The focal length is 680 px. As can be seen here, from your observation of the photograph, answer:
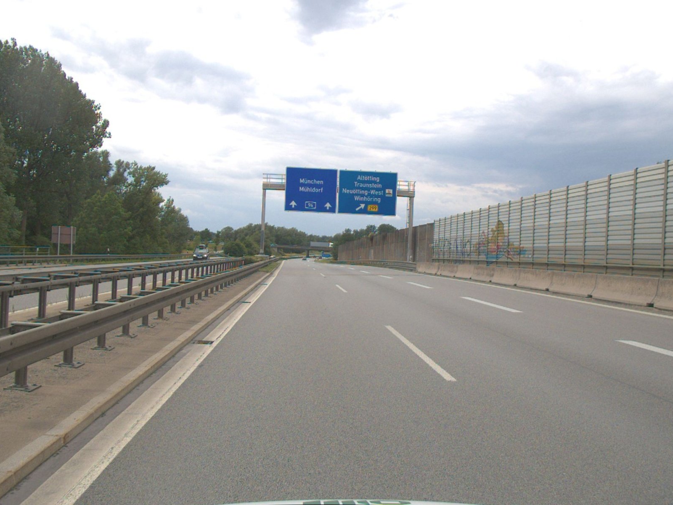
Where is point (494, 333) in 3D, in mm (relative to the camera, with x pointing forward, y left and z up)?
(13530, -3132, -1521)

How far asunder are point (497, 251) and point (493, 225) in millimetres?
1866

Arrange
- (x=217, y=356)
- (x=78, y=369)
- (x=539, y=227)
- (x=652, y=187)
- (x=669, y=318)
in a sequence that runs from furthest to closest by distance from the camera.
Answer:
(x=539, y=227) → (x=652, y=187) → (x=669, y=318) → (x=217, y=356) → (x=78, y=369)

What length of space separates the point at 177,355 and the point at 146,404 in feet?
10.1

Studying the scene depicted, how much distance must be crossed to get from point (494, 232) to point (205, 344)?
1244 inches

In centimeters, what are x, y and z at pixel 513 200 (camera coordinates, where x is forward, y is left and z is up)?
(3751, -970, 269)

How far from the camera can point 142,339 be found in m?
10.5

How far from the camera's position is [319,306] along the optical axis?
19758 millimetres

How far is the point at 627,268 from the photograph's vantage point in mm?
24341

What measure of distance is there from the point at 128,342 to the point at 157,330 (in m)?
1.57

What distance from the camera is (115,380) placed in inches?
292

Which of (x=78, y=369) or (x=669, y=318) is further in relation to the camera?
(x=669, y=318)

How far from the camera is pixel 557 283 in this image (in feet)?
89.1

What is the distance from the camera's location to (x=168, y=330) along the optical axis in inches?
472

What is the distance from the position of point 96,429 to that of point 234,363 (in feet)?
12.0

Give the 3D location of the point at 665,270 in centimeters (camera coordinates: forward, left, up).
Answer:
(2194, -1050, -56)

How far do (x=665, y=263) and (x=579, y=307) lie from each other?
3906 millimetres

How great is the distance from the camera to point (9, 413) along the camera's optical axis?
18.7 ft

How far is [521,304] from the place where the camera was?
21437 millimetres

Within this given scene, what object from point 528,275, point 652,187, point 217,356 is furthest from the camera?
point 528,275

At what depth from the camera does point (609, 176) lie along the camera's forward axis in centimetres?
2591

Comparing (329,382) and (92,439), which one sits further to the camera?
(329,382)

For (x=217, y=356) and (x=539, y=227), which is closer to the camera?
(x=217, y=356)
